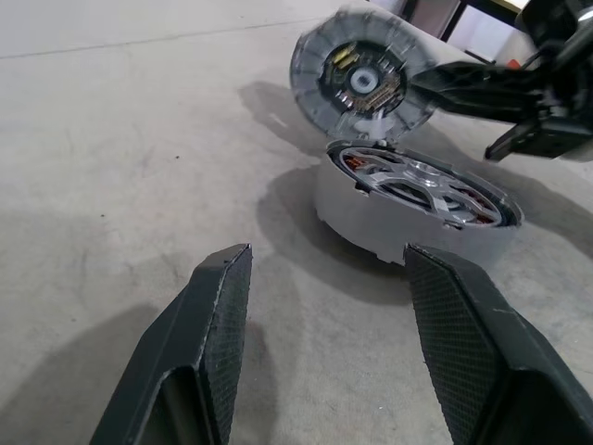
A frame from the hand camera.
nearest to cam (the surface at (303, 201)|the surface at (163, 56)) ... surface at (303, 201)
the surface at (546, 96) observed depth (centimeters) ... 19.4
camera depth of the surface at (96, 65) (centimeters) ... 19.4
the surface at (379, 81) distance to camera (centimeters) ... 20.2
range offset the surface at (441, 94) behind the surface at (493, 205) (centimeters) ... 4.4
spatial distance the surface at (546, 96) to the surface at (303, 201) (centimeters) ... 14.8
